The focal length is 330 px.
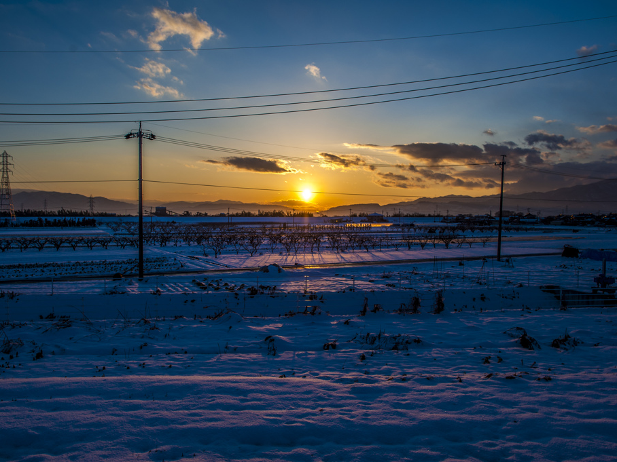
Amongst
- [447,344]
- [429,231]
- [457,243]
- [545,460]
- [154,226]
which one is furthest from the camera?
[154,226]

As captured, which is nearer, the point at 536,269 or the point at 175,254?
the point at 536,269

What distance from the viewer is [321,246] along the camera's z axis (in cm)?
3920

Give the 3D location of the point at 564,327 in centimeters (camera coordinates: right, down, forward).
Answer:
(803, 304, 1058)

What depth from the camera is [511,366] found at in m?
7.19

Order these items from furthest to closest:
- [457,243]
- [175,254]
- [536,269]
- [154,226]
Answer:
[154,226], [457,243], [175,254], [536,269]

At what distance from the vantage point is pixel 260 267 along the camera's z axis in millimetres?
22591

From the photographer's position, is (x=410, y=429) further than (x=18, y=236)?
No

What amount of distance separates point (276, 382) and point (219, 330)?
4.77 meters

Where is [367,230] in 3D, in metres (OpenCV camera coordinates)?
(12.93, -0.08, 73.76)

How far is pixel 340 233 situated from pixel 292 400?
173ft

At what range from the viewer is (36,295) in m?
14.1

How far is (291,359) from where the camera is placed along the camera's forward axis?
770 centimetres

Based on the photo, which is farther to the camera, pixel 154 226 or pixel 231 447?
pixel 154 226

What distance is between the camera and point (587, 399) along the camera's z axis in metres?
5.52

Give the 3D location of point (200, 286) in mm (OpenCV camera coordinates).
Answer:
(-5514, 2850, 16957)

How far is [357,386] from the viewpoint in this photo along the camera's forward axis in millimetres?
6018

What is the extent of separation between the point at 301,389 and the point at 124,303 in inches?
438

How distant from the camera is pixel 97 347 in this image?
8.69 metres

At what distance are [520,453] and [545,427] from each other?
925mm

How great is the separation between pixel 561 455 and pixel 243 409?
4.24 meters

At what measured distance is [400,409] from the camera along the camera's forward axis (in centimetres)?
521

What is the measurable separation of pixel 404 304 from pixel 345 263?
42.8ft
